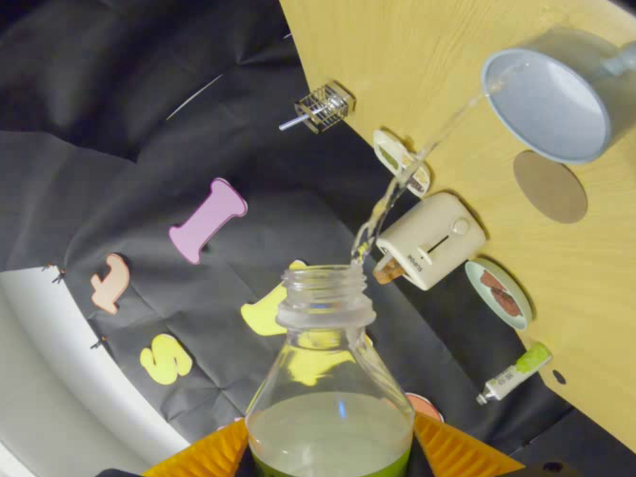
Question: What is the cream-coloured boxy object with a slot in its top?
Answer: It is a toaster, apparently a toy one.

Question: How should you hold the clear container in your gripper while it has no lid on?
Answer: Keep it upright and steady.

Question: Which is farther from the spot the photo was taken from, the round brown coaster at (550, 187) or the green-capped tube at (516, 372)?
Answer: The green-capped tube

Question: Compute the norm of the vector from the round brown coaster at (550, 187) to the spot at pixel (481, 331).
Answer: Approximately 57.8 centimeters

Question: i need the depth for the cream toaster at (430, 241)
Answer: Approximately 48.8 centimeters

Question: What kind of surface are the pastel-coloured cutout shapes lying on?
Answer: They are lying on a creased black sheet.

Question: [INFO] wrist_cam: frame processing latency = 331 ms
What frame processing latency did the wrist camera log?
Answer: 331 ms

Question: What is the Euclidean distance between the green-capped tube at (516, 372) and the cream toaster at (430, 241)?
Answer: Approximately 39.6 centimeters

